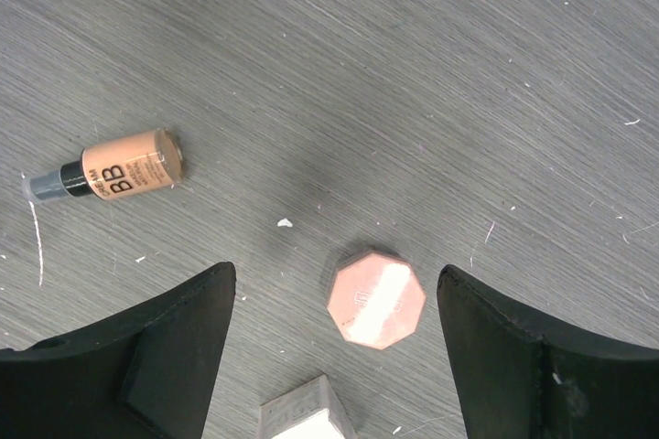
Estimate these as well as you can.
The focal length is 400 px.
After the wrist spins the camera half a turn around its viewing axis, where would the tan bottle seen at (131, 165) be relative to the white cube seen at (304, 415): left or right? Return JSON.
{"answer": "right"}

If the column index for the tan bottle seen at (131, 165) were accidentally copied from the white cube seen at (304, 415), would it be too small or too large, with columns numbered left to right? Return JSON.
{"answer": "too large"}

